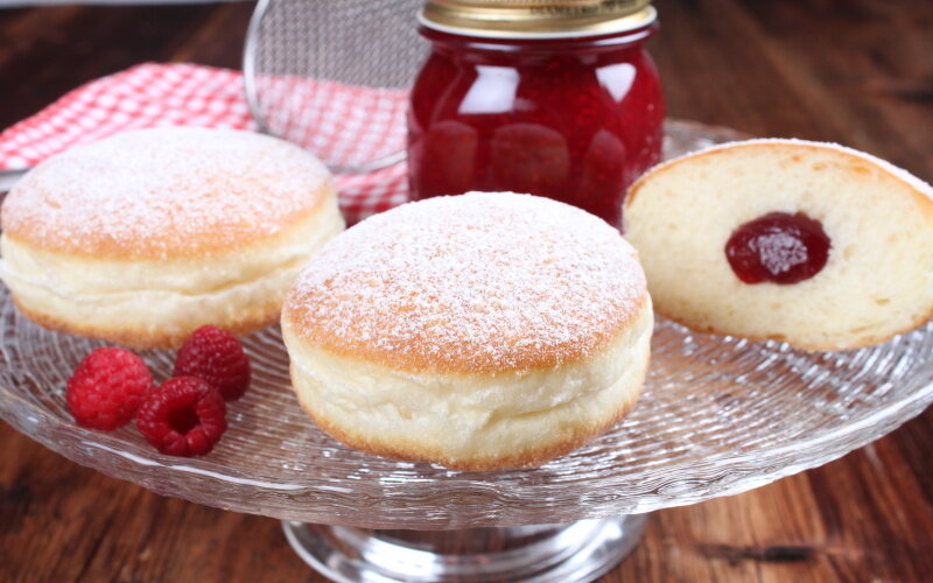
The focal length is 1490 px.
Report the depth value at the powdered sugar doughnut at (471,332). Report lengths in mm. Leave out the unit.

334

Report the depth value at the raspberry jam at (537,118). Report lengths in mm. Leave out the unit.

426

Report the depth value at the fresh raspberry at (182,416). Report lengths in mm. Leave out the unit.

362

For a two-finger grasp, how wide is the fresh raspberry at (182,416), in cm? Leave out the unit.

1.9

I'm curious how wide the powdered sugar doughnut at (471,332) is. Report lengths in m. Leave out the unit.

0.084

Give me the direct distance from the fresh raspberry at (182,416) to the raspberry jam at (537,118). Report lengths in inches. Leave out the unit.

5.3

